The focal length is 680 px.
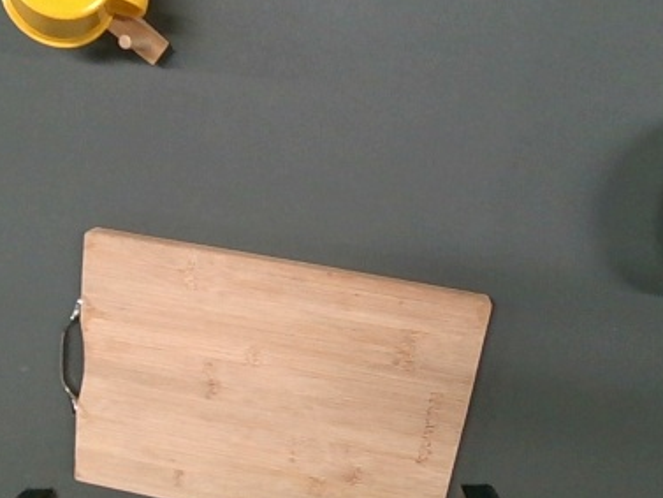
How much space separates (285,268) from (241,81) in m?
0.15

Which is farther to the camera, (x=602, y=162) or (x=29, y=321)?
(x=29, y=321)

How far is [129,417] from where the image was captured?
0.59 metres

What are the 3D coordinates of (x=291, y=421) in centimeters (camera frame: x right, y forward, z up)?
(-3.5, 57.2, -14.6)

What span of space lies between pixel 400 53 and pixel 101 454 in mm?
427

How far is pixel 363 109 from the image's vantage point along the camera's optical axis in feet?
1.71

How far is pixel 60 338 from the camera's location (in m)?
0.59

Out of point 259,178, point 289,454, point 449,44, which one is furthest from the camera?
point 289,454

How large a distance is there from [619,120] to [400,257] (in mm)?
189

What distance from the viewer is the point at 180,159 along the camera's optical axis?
1.772 ft

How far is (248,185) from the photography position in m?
0.54

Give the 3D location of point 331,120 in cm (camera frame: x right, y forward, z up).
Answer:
(0.0, 52.3, 9.7)

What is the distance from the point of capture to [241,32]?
513 millimetres

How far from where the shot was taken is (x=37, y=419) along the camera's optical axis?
0.61 meters

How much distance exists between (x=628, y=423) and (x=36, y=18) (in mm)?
535

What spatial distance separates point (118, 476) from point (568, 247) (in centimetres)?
43.4

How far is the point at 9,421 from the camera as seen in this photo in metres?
0.61

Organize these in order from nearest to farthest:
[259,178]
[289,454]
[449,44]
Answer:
[449,44] < [259,178] < [289,454]

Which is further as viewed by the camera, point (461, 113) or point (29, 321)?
point (29, 321)

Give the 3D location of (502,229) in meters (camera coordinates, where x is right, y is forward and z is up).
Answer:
(0.131, 0.533, 0.015)

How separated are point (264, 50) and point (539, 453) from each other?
0.40m

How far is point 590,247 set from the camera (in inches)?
20.89
